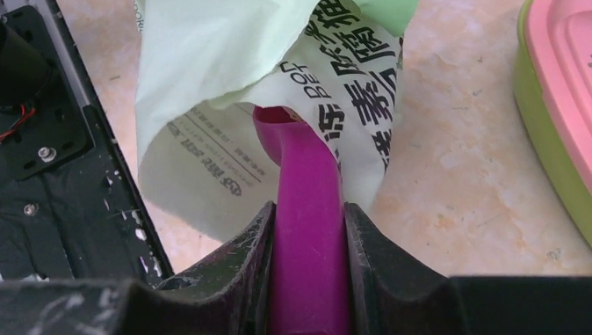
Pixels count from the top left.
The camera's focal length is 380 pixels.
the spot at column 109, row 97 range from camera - 15.2 in.
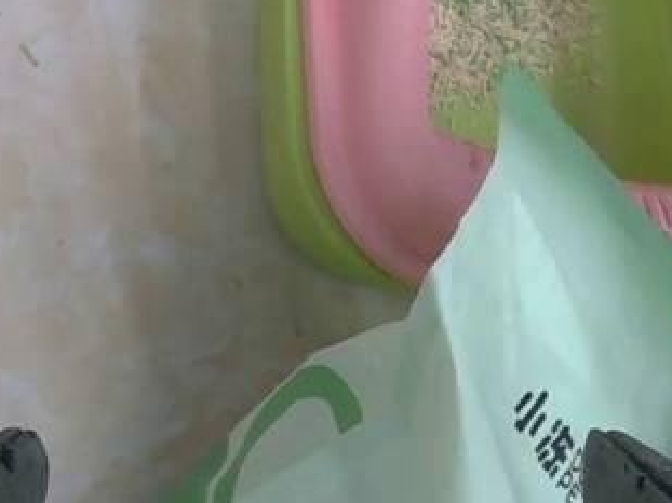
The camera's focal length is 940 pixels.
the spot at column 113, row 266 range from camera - 16.4 in.
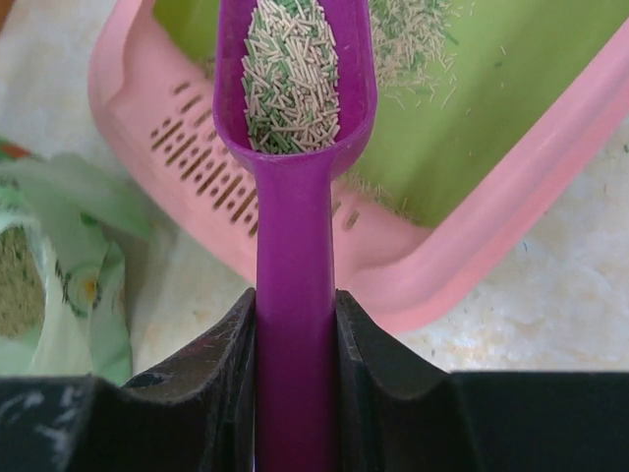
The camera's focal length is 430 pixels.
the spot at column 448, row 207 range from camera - 12.2 in.
